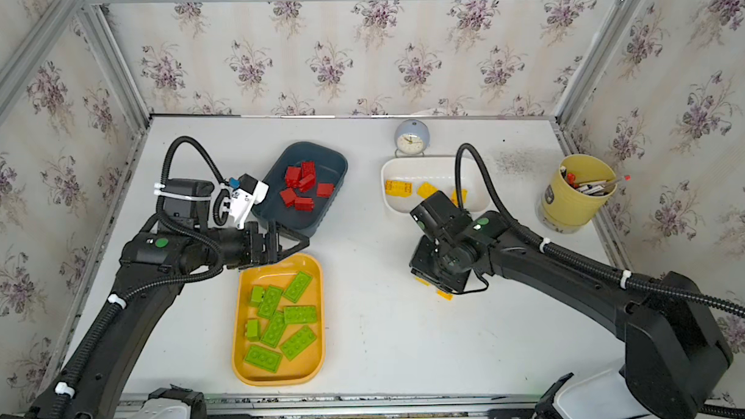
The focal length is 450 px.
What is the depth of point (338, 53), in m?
1.162
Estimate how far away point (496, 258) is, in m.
0.586
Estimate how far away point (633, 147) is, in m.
1.035
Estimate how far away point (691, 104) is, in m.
0.870
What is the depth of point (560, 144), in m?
1.218
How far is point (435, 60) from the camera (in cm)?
117.8
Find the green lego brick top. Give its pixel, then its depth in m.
(292, 315), 0.858 m
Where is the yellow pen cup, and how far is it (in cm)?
(580, 185), 98.7 cm
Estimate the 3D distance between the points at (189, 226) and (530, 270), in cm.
44.7
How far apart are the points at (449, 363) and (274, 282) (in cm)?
37.4
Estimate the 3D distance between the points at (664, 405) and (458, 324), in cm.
45.3
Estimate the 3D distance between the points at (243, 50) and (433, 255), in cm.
72.7
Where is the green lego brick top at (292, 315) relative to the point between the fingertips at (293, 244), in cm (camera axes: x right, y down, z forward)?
-1.4, 15.5, 10.7
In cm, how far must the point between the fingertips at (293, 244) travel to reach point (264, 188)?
10.8
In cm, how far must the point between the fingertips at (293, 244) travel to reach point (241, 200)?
11.7
